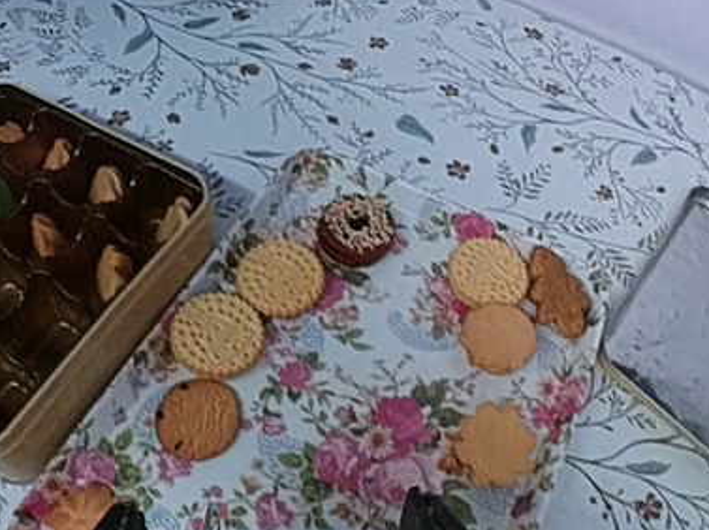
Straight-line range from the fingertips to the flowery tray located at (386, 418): 0.222 meters.
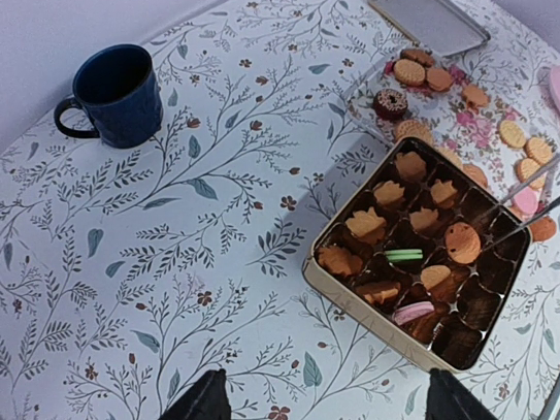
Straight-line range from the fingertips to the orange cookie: 0.262 meters.
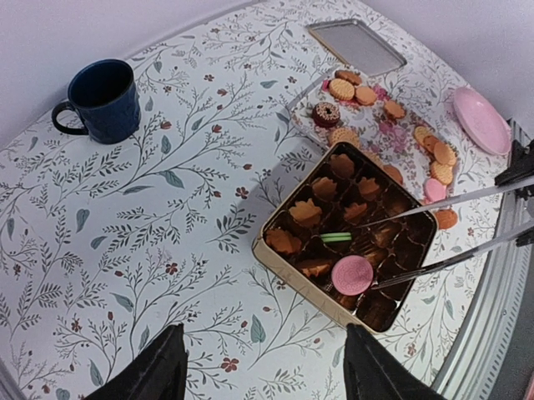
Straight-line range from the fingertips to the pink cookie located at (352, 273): 0.211 meters.
